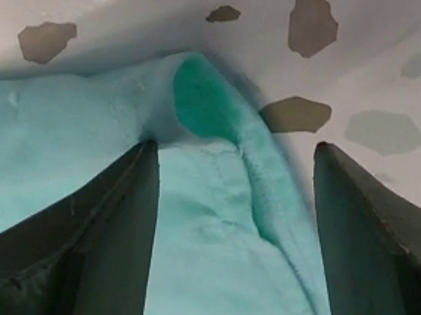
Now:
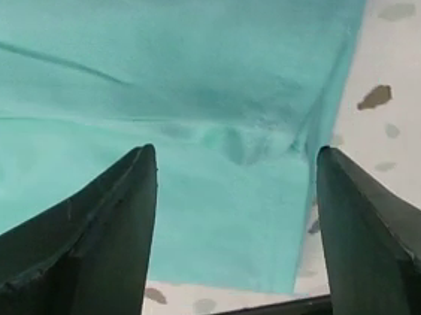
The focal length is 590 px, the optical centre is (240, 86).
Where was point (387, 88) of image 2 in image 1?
hidden
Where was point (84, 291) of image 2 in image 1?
on the gripper
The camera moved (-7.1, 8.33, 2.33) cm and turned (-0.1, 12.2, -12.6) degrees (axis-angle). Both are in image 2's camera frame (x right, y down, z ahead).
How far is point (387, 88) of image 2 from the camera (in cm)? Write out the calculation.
In image 1: hidden, so can't triangulate
Depth ≈ 21.8 cm
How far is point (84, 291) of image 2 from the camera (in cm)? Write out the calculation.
In image 1: it moves with the camera, so can't triangulate
Depth ≈ 8.0 cm
